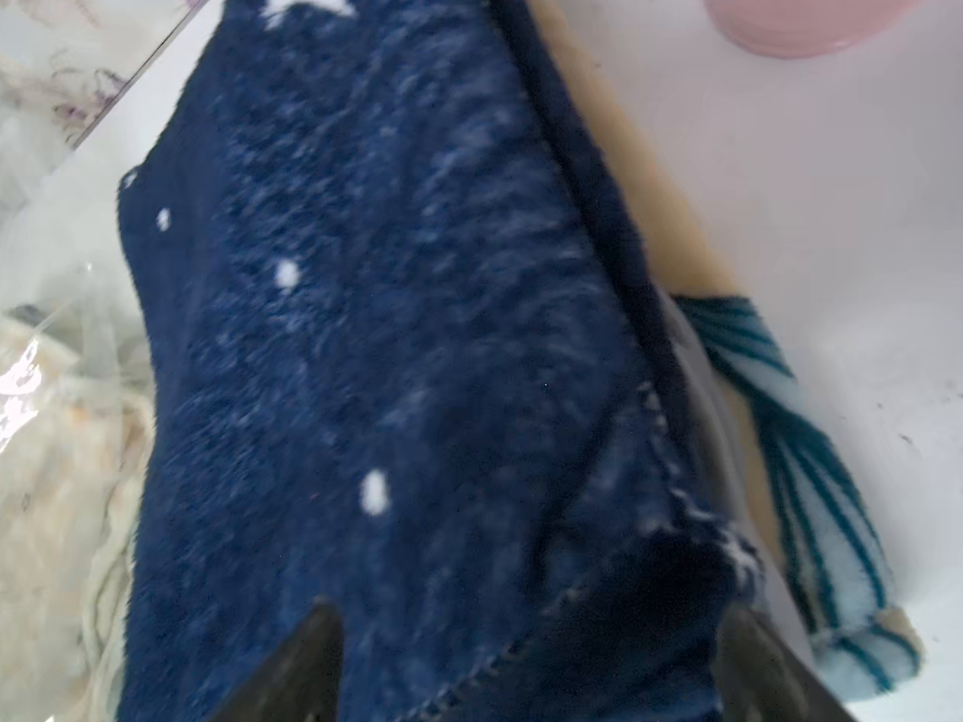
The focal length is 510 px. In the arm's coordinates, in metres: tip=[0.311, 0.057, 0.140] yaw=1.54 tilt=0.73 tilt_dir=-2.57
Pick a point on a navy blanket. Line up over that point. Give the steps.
Navy blanket: at (401, 327)
Where the gripper would land: (560, 598)
Gap right in the image ≈ -0.056 m
Gap up in the image ≈ 0.060 m
Image right, in the arm's axes = (cos(yaw), sin(yaw)) = (cos(1.54), sin(1.54)) = (0.031, 1.000)
Image up, in the arm's axes = (-sin(yaw), cos(yaw)) = (-1.000, 0.031)
Move = gap right * image right + gap up * image up = -0.056 * (0.031, 1.000) + 0.060 * (-1.000, 0.031) = (-0.062, -0.054) m
Target = tip + move = (0.311, 0.057) + (-0.062, -0.054) = (0.249, 0.003) m
Distance to move = sqrt((-0.062)^2 + (-0.054)^2) = 0.082 m
Lined up already (within 0.02 m)? 0.082 >= 0.02, so no
